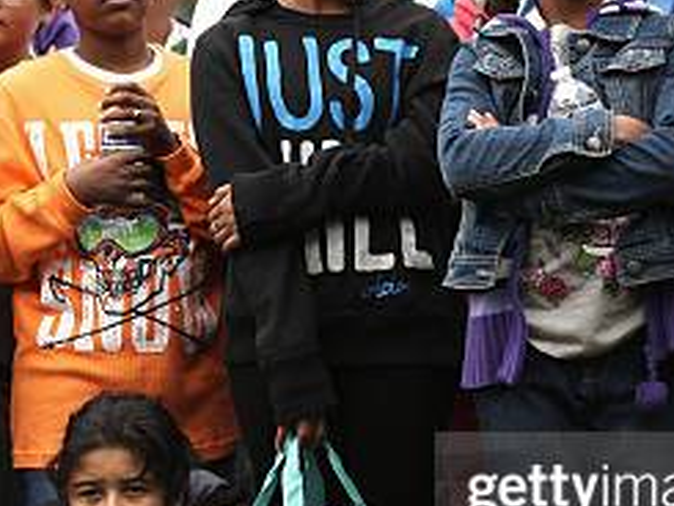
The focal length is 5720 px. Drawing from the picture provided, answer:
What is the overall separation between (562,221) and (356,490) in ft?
3.26

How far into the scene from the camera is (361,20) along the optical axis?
13.2 meters

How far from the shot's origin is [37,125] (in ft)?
45.7

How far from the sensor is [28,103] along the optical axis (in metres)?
14.0

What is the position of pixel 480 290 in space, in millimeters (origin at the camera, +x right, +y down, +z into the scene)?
(300, 78, 12019)

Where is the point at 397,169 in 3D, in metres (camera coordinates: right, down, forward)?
(0.13, -0.19, 12.72)

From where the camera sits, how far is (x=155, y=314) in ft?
44.6

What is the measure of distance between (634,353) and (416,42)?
4.77 ft

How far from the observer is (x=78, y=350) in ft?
44.6

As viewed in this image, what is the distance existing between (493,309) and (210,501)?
1.31m

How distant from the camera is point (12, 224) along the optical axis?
13527 mm

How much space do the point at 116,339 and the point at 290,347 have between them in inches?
42.6

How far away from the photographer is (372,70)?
43.0 feet

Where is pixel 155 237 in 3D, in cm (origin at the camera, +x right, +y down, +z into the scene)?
(-43, -4, 1364)

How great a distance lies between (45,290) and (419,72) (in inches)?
48.1

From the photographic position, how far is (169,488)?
1299 cm

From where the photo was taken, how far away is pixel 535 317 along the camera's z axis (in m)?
12.0

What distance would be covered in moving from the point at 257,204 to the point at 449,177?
0.81 m
